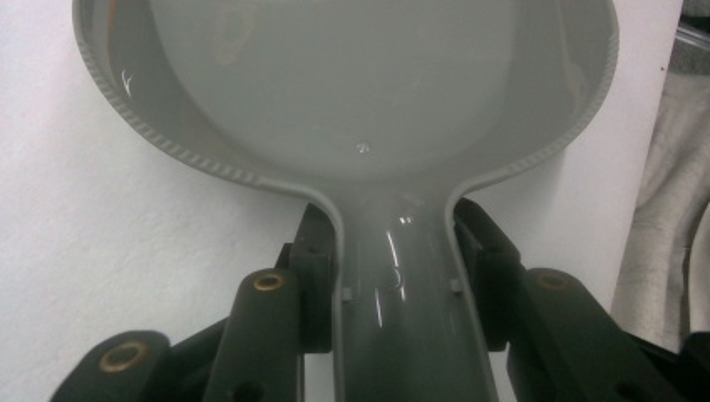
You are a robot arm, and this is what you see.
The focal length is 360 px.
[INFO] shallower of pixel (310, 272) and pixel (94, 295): pixel (310, 272)
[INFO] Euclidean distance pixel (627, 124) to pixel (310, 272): 16.5 centimetres
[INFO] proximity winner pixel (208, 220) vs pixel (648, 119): pixel (208, 220)
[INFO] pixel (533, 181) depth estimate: 14.7 centimetres
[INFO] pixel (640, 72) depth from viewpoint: 17.4 centimetres
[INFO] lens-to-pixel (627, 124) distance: 16.2 centimetres
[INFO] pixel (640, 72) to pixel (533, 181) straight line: 8.8 centimetres
